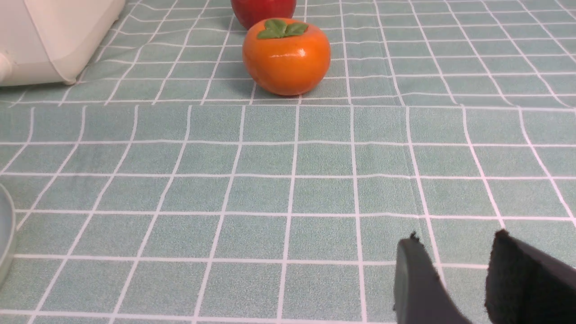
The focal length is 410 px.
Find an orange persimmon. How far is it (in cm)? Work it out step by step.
Position in the image: (287, 56)
Edge pixels: (242, 48), (329, 65)
Apparent size = √((329 - 242)² + (65 - 48)²) = 89 px
True size ≈ 8.3 cm
Distance = focal length × true size / apparent size = 410 × 8.3 / 89 = 38.2 cm
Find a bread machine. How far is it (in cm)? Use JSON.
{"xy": [53, 36], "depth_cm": 38.4}
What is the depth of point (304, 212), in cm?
29.9
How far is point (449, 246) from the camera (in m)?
0.27
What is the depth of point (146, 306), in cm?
25.1
